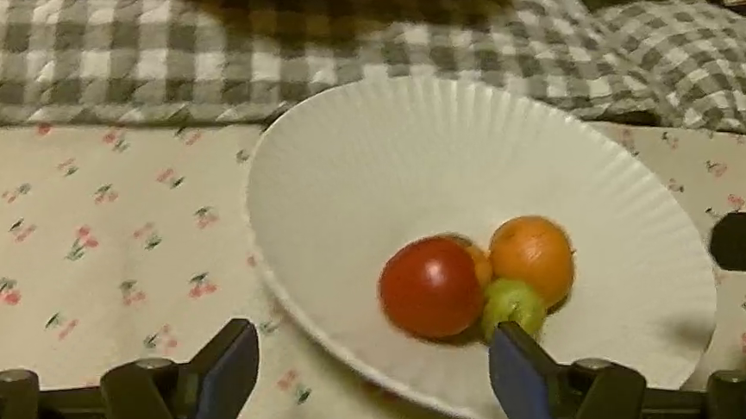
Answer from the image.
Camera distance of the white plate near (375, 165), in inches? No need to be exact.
12

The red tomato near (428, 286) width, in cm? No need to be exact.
4

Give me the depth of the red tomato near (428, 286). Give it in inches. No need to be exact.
9

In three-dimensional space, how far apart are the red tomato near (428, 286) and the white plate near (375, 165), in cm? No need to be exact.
10

